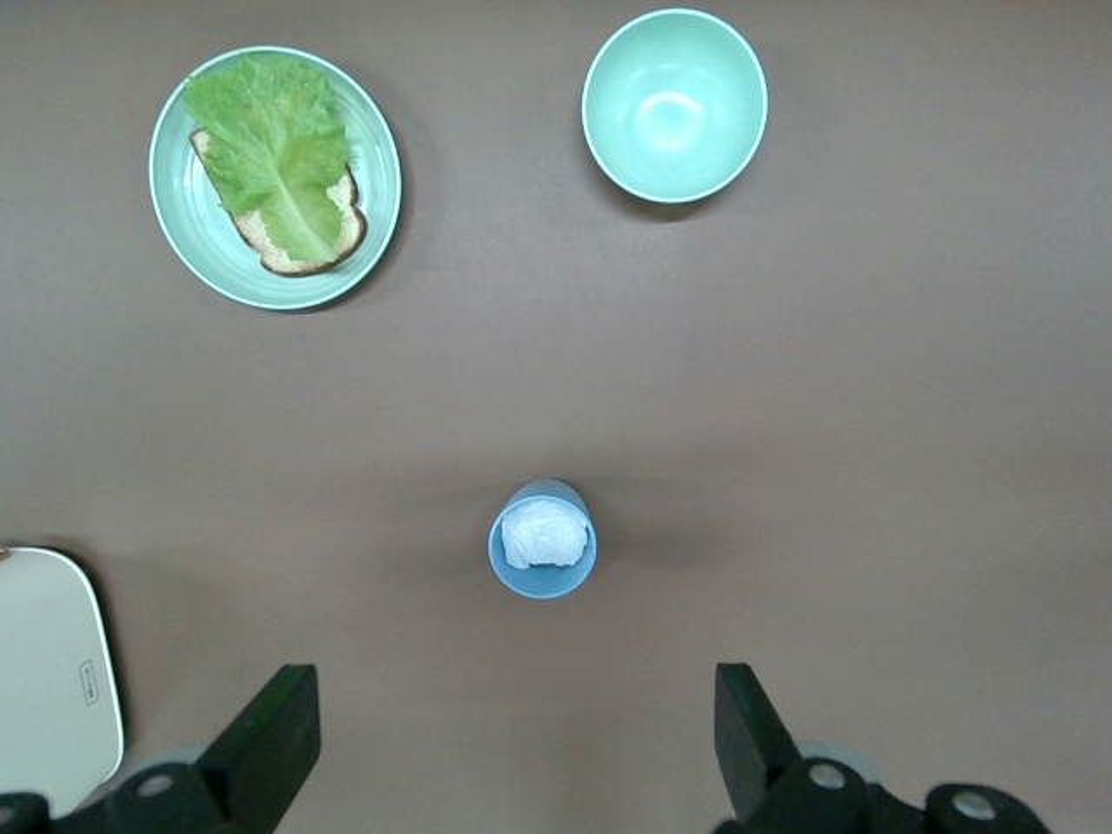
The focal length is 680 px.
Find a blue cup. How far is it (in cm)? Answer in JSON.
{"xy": [542, 581], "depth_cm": 52.2}
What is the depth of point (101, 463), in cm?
59.2
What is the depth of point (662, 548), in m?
0.598
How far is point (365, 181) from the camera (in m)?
0.545
